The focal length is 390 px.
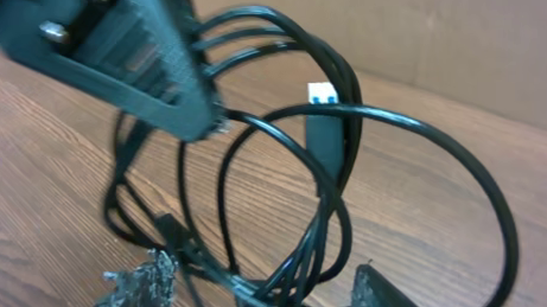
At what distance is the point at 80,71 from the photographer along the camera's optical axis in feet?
0.457

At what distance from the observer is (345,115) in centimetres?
14.7

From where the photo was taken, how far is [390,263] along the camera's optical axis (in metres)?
0.412

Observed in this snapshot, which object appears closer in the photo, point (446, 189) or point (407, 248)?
point (407, 248)

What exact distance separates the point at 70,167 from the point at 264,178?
28.2cm

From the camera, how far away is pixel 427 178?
48.8cm

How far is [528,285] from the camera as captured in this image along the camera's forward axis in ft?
1.268

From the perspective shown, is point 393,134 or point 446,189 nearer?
point 446,189

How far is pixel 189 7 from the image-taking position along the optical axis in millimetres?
154

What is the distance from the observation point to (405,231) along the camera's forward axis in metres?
0.437

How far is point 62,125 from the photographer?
616 mm

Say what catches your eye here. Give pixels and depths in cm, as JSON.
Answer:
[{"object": "brown cardboard wall", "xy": [482, 13], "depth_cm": 49.3}]

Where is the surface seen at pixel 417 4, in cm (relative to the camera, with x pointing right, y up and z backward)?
(20.2, 21.0, -53.7)

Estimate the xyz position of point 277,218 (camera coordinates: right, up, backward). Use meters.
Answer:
(0.004, -0.078, -0.462)

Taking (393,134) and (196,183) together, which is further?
(393,134)

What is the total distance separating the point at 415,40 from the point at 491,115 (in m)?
0.154

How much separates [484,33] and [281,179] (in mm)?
329

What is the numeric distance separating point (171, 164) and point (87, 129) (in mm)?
175
